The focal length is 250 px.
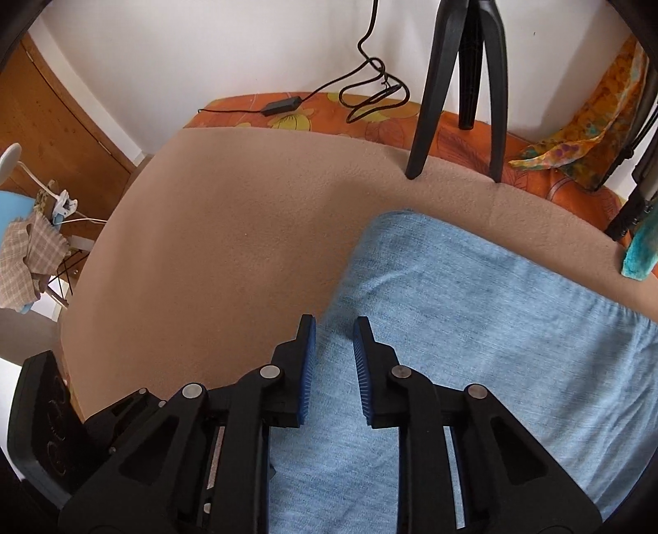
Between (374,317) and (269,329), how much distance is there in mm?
85

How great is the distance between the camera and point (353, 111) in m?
0.269

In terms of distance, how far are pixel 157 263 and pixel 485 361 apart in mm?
321

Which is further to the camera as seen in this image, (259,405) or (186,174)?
(186,174)

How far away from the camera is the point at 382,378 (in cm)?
7.5

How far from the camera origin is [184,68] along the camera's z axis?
1.139 ft

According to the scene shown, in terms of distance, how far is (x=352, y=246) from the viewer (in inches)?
7.61

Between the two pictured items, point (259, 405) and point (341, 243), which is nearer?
point (259, 405)

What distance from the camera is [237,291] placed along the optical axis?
20.0 centimetres

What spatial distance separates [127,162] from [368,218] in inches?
68.83

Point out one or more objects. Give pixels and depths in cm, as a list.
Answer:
- folded light blue denim pants (493, 311): 13.0 cm
- beige fleece blanket (229, 229): 23.0 cm
- small adapter (283, 105): 28.5 cm
- black tripod (469, 82): 15.2 cm

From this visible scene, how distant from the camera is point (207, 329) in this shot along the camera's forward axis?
0.191 meters

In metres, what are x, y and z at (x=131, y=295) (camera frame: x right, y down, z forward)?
(-0.241, 0.044, 0.235)

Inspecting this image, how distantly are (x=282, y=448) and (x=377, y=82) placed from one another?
1.212 feet

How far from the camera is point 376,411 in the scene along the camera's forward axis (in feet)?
0.205

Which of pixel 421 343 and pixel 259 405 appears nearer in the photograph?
pixel 259 405

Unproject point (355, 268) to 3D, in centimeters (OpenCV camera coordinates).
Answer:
(1.4, 0.6, 14.8)

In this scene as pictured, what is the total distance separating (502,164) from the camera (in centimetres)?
17.2
